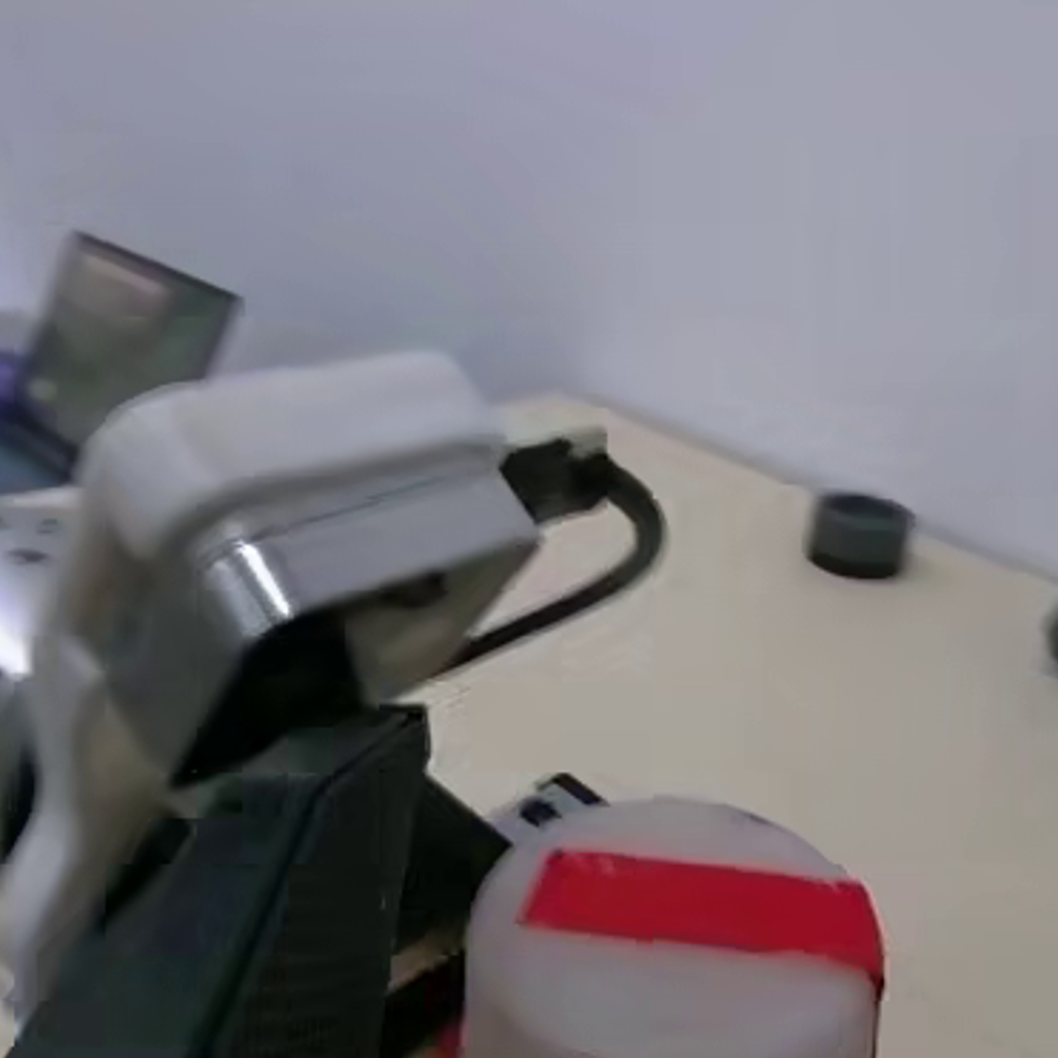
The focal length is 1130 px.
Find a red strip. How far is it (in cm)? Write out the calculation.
Pixel: (591, 894)
Opposite edges: (543, 874), (881, 941)
Span in pixels = sqrt((881 - 543)^2 + (941 - 874)^2) = 345 px
True span ≈ 3.3 cm
Distance from the camera = focal length * true span / span in pixels = 1130 * 3.3 / 345 = 10.8 cm
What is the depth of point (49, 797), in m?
0.146
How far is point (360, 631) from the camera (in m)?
0.124
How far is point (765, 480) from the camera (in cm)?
84.7
